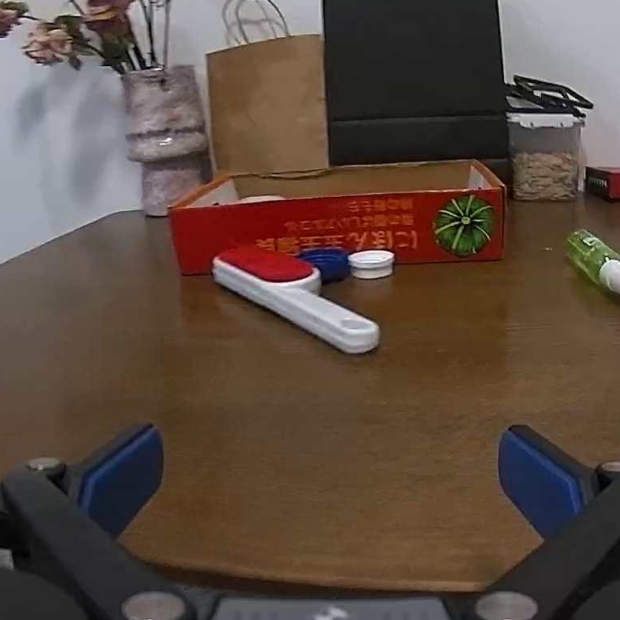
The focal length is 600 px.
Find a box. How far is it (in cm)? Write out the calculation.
Location: (441, 209)
Opposite edges: (170, 224), (504, 209)
Apparent span = √((504 - 170)² + (224 - 209)²) = 334 px
Actual span ≈ 32.1 cm
Distance = focal length · actual span / apparent span = 600 · 32.1 / 334 = 57.7 cm
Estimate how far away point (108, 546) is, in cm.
6.6
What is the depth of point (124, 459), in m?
0.109
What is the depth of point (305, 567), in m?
0.212
